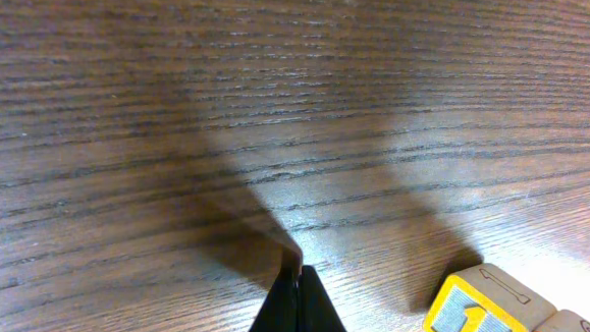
lens-to-surface at (529,150) distance (cm): 12.1
lens-to-surface at (491,130) distance (cm): 10.7
lens-to-surface at (437,303) distance (cm): 13.0
lens-to-surface at (214,196) distance (cm): 7.5
lens-to-surface at (422,217) distance (cm): 11.1
